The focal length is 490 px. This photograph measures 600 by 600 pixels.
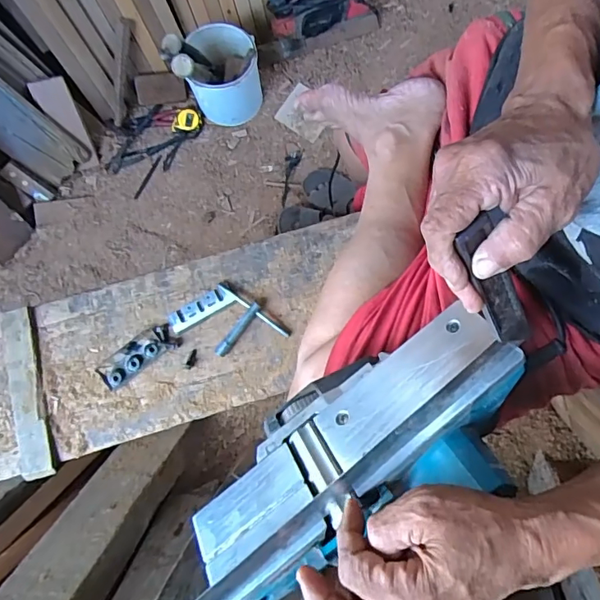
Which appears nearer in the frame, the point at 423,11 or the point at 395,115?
the point at 395,115

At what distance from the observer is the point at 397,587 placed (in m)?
0.288

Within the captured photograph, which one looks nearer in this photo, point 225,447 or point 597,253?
point 597,253

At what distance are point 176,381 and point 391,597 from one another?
0.385 metres

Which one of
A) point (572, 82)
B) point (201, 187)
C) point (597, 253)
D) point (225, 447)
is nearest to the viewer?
point (572, 82)

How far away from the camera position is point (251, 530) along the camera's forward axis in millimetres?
380

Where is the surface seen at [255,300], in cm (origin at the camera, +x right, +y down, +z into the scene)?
(-5.2, -0.1, 60.0)

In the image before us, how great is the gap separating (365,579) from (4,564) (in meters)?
0.736

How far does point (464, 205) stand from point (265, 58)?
3.872 ft

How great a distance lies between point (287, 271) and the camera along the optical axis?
0.610 meters

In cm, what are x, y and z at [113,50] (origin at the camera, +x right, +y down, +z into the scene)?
(-44.1, -59.5, 113.9)

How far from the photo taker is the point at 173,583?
694 millimetres

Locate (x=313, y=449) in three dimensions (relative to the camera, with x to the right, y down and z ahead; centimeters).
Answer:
(1.2, 11.5, 39.6)

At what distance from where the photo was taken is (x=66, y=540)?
82.7 centimetres

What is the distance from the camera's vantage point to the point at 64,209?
1219 mm

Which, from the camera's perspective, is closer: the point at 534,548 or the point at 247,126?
the point at 534,548

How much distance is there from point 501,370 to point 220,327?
35.1 cm

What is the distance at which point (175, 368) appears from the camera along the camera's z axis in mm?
611

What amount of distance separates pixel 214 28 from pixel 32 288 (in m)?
0.746

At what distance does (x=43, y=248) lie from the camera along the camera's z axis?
3.965ft

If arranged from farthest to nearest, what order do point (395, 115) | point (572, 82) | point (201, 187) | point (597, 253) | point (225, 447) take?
point (201, 187), point (225, 447), point (395, 115), point (597, 253), point (572, 82)

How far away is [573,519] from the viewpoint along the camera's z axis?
298 millimetres

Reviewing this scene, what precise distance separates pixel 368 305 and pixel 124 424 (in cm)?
33.0
